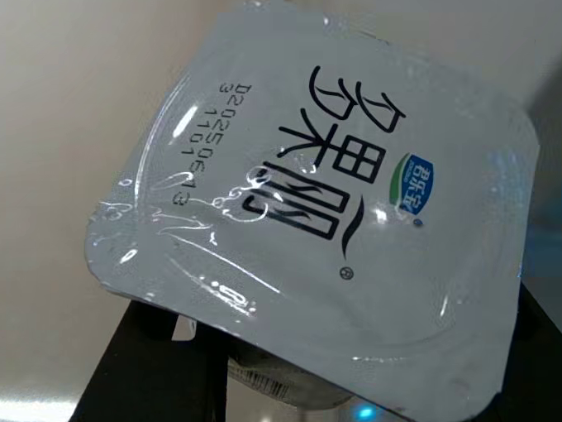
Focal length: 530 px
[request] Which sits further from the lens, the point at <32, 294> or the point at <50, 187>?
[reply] the point at <50, 187>
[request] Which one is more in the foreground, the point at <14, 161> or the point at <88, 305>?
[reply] the point at <88, 305>
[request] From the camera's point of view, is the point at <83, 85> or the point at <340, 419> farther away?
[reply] the point at <83, 85>
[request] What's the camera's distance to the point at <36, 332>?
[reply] 10.9 inches
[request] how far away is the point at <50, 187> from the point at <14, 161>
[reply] 1.3 inches
